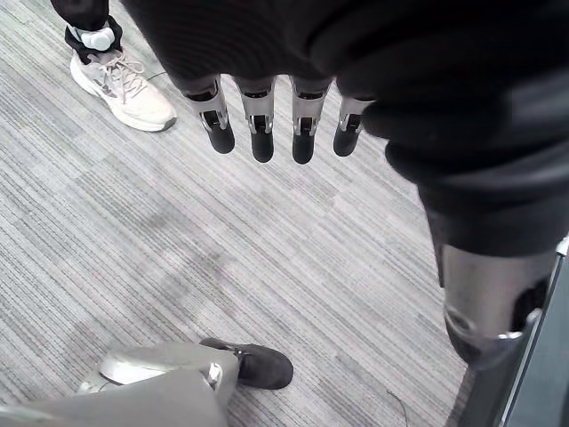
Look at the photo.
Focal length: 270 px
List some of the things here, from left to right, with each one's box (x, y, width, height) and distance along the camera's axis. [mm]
1. white sneaker: [70, 51, 107, 81]; 621 mm
2. black shoe: [200, 338, 93, 52]; 486 mm

